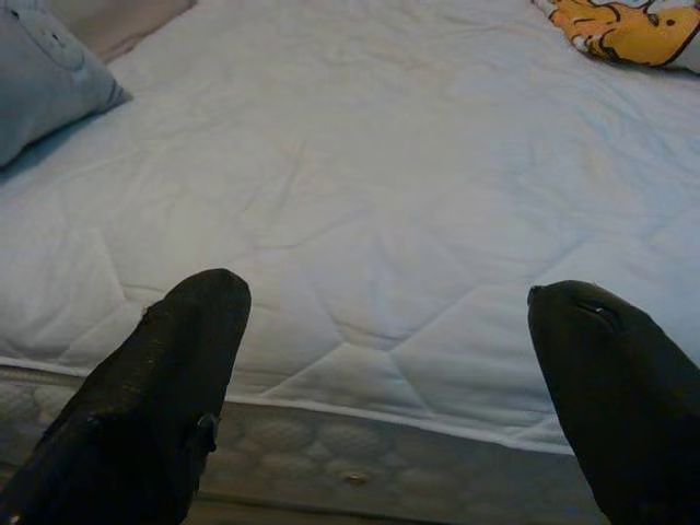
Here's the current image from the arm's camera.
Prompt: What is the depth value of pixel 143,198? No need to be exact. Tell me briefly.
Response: Looks like 17 inches.

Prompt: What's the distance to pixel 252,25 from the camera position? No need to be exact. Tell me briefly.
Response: Roughly 33 inches.

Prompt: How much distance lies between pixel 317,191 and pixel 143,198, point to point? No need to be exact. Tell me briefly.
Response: Straight line: 7 inches.

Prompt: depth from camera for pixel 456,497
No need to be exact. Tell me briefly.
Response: It's roughly 17 inches from the lens.

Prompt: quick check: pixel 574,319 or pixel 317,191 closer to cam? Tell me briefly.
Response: Closer: pixel 574,319

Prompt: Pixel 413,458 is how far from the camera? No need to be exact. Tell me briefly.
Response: Approximately 15 inches.

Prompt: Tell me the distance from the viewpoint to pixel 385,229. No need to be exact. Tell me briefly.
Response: 15 inches from the camera.

